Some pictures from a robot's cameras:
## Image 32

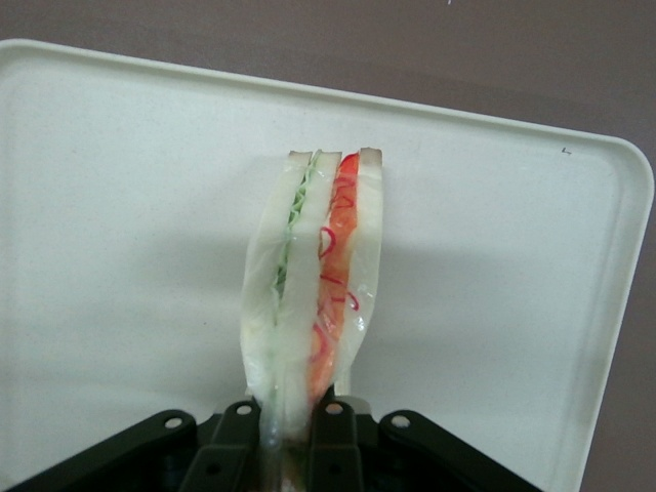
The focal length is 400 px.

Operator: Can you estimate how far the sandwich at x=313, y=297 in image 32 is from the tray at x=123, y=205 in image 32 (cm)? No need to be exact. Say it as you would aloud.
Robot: Fourteen centimetres
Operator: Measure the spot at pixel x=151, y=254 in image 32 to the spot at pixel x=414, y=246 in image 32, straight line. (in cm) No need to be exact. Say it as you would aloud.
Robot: Fifteen centimetres
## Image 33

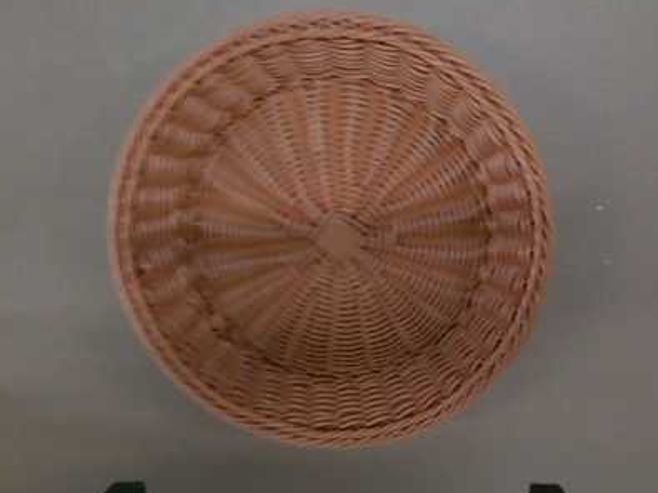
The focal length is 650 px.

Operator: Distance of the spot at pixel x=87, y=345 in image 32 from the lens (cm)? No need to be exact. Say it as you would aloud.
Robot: Twenty-two centimetres
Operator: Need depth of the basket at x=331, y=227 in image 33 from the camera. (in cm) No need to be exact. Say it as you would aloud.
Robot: Forty-eight centimetres
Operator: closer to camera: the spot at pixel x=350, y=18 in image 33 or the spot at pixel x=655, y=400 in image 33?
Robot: The spot at pixel x=350, y=18 in image 33
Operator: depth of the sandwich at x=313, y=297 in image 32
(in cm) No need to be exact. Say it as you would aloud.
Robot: Thirteen centimetres
